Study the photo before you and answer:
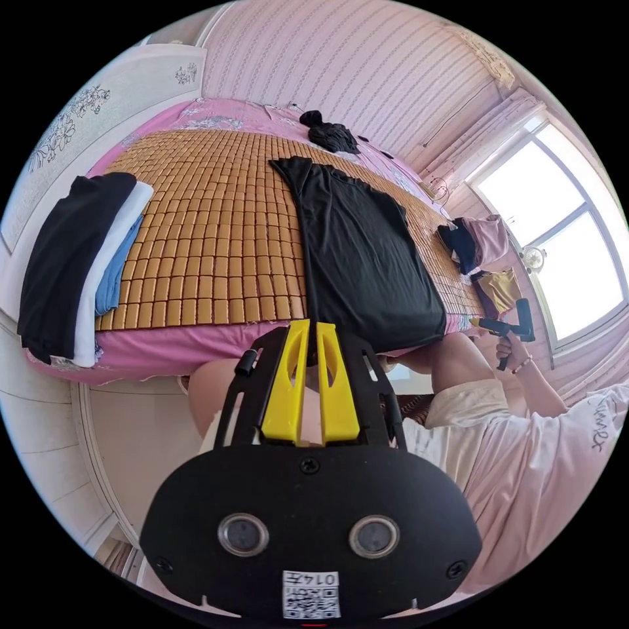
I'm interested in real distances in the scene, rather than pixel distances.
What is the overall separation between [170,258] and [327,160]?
69.2 centimetres

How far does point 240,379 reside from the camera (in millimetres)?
78

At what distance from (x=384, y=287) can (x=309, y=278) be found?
0.581 ft

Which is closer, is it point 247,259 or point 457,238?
point 247,259

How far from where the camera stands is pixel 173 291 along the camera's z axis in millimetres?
210

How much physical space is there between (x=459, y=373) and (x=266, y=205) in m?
0.58

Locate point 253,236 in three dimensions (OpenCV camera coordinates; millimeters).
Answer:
(-110, -148, 291)

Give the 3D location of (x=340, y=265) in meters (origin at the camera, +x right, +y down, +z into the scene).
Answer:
(0.046, -0.109, 0.346)

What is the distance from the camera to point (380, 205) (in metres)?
0.54

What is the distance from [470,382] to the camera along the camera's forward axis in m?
0.31

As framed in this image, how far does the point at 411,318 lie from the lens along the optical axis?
0.40 m

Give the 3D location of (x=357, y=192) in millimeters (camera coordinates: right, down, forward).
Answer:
(137, -435, 524)

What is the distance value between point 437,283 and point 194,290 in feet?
2.16

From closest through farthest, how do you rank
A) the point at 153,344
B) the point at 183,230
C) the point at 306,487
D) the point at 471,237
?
the point at 306,487 < the point at 153,344 < the point at 183,230 < the point at 471,237

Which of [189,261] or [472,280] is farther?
[472,280]

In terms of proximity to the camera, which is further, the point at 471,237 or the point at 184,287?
the point at 471,237

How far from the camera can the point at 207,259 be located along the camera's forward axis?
0.25 metres

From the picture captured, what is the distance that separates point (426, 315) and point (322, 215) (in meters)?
0.36

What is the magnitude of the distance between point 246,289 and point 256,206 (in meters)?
0.19

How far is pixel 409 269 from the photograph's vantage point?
457 mm

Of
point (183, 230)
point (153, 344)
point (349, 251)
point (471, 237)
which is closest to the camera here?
point (153, 344)

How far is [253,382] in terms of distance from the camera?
77mm

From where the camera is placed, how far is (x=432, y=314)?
443mm
